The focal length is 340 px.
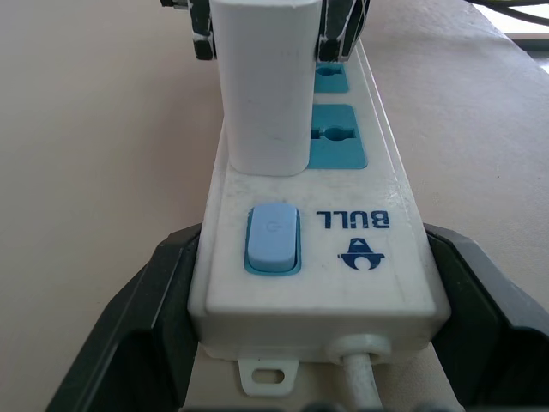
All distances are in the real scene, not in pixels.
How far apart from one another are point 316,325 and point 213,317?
2.3 cm

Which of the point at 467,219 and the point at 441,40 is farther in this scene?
the point at 441,40

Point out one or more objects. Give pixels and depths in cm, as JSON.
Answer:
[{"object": "power strip", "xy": [343, 257], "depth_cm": 8.0}]

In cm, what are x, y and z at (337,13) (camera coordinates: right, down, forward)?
(1.5, -4.6, 7.9)

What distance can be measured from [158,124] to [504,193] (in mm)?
159

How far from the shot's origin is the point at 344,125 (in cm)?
11.2

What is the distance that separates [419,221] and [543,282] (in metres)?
0.062

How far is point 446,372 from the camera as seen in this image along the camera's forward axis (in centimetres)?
7.6

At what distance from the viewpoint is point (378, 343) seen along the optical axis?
7.5cm

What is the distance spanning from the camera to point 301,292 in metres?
0.075

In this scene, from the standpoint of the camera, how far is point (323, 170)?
0.325 feet

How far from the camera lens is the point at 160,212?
13.1 centimetres

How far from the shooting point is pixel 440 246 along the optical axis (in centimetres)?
8.2

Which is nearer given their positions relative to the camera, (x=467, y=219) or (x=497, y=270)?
(x=497, y=270)

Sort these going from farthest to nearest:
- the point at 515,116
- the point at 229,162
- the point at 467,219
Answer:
the point at 515,116, the point at 467,219, the point at 229,162

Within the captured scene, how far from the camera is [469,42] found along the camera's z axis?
22.8 centimetres

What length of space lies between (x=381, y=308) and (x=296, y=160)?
0.046 metres

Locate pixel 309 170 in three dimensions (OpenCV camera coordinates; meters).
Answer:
(0.010, -0.011, 0.100)
